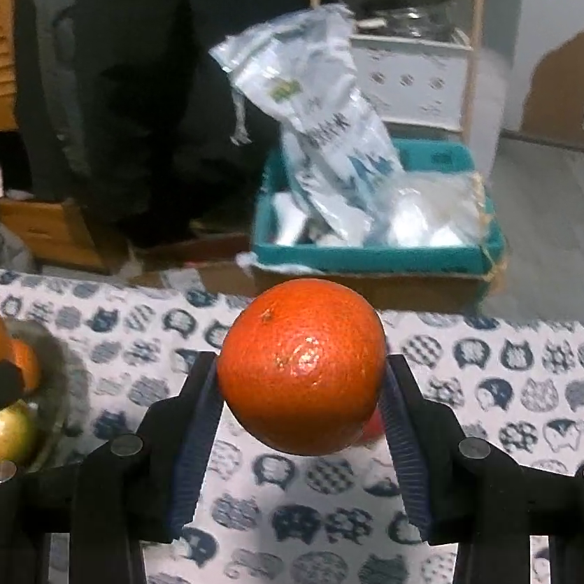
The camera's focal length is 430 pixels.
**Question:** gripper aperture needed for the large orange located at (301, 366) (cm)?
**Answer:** about 3.9 centimeters

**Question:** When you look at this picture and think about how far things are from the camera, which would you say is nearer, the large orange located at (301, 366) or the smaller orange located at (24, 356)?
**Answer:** the large orange

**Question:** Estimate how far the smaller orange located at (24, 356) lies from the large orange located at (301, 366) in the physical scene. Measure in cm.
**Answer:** about 42.2 centimeters

